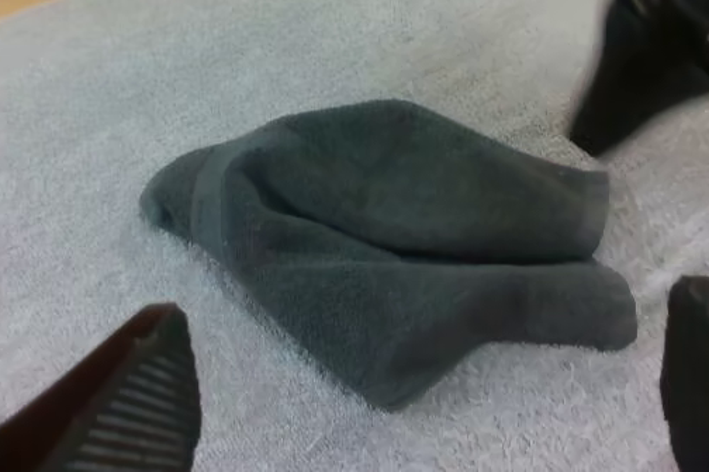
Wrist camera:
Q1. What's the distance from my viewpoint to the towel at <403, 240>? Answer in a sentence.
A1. I'd say 45.5cm.

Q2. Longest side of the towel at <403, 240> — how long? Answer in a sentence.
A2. It comes to about 21.7cm.

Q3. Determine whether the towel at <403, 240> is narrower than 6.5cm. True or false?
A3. False

